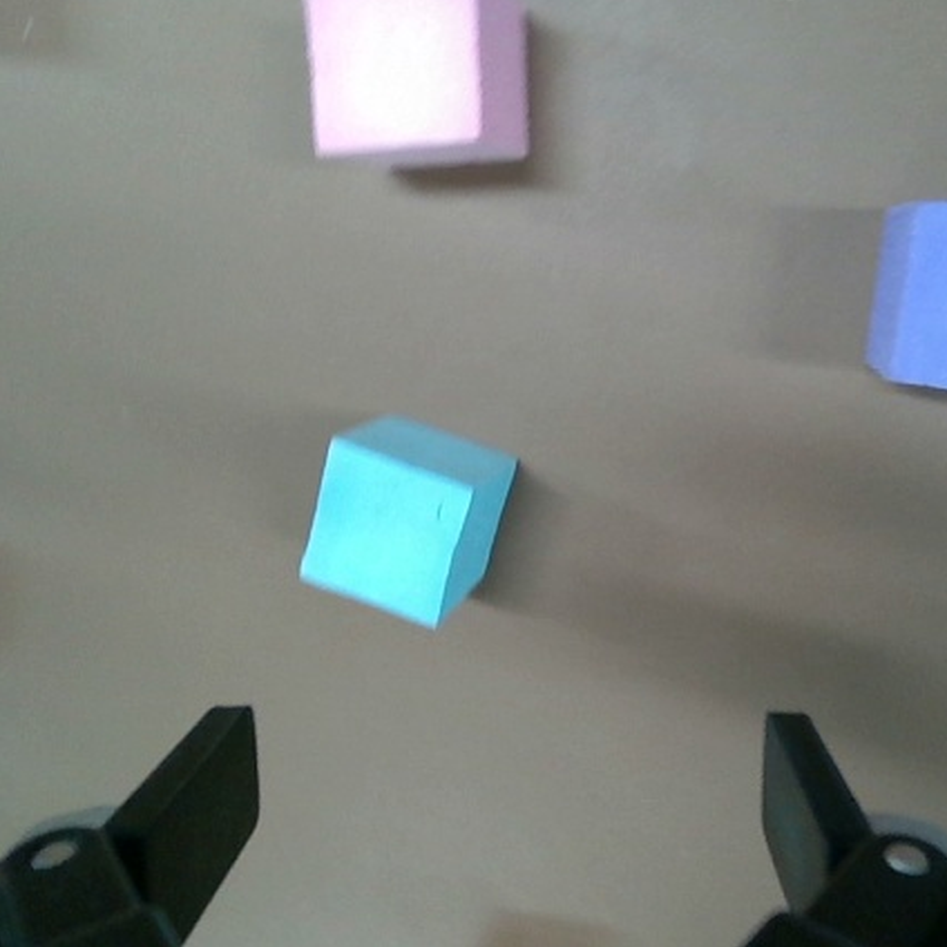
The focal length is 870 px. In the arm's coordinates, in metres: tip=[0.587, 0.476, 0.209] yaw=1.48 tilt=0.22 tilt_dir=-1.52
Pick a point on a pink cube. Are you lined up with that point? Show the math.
Pink cube: at (416, 63)
Spot straight below the gripper: (653, 482)
Error right in the image ~ -0.075 m
Error up in the image ~ 0.162 m
Image right, in the arm's axes = (cos(yaw), sin(yaw)) = (cos(1.48), sin(1.48)) = (0.091, 0.996)
Image up, in the arm's axes = (-sin(yaw), cos(yaw)) = (-0.996, 0.091)
Move = error right * image right + error up * image up = -0.075 * (0.091, 0.996) + 0.162 * (-0.996, 0.091) = (-0.168, -0.060) m
Target = tip + move = (0.587, 0.476) + (-0.168, -0.060) = (0.419, 0.416) m
Distance to move = sqrt((-0.168)**2 + (-0.060)**2) = 0.178 m
Lined up (within 0.02 m)? 0.178 >= 0.02, so no
